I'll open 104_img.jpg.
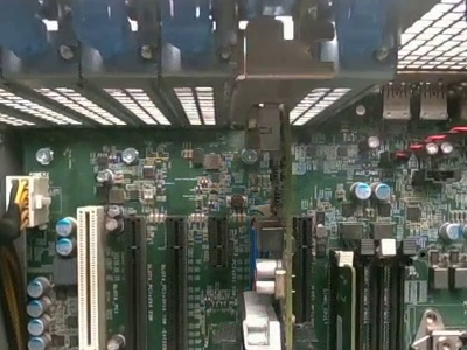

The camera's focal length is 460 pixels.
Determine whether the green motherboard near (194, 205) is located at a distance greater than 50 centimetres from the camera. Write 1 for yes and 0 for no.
0
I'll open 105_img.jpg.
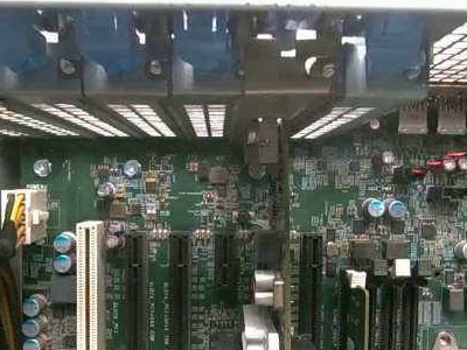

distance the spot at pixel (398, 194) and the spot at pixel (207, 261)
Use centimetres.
9.7
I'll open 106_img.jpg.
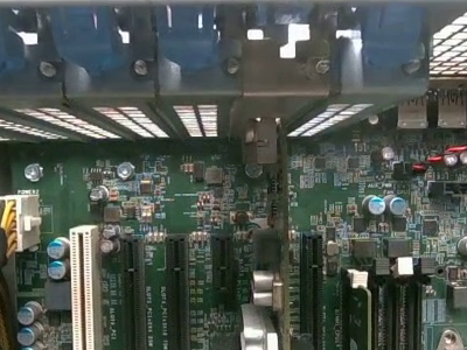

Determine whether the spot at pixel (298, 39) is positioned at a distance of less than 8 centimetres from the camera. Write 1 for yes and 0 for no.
0
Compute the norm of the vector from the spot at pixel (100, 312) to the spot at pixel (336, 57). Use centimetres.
16.0
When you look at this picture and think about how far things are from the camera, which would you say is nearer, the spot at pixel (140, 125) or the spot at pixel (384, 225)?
spot at pixel (140, 125)
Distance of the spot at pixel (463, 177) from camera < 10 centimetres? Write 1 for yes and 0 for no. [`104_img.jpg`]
0
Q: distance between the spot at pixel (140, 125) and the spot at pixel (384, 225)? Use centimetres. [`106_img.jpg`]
12.3
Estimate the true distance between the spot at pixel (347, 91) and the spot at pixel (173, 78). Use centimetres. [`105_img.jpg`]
4.2
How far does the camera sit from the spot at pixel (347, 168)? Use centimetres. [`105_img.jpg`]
21.9
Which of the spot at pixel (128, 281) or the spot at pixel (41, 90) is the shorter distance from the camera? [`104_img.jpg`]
spot at pixel (41, 90)
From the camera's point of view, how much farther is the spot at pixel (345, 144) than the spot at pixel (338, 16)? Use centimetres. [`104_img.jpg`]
11.9
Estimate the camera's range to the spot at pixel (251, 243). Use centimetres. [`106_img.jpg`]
21.2
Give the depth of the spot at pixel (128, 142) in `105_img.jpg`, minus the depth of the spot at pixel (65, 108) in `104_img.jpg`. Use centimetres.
4.6
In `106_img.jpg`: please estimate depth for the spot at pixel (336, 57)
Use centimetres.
10.5
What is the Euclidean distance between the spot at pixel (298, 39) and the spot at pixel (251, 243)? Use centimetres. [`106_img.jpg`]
12.4
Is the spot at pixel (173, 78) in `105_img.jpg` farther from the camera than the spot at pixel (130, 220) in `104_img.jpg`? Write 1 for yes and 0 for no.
0
